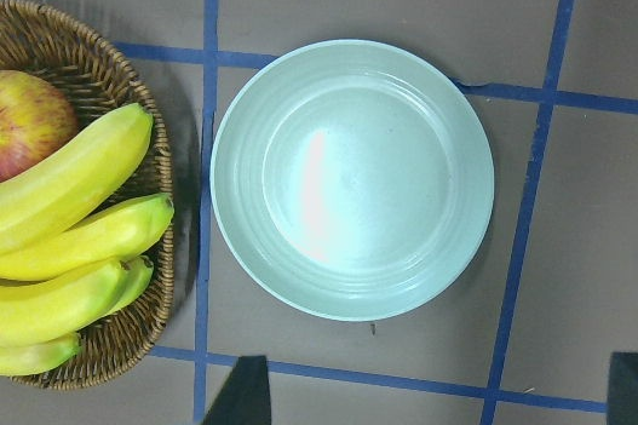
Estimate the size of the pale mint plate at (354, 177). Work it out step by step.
Physical size ~ 19.6 cm
Edges: (211, 180), (493, 180)
Size in the image = 493 - 211 = 282 px
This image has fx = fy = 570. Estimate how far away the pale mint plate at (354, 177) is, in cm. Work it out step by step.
Distance from the camera = focal length * physical size / size in the image = 570 * 19.6 / 282 = 39.6 cm
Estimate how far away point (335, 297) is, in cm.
42.5
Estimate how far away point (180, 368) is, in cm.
46.8
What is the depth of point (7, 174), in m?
0.353
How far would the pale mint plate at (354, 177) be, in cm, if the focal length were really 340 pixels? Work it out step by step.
Distance from the camera = focal length * physical size / size in the image = 340 * 19.6 / 282 = 23.6 cm
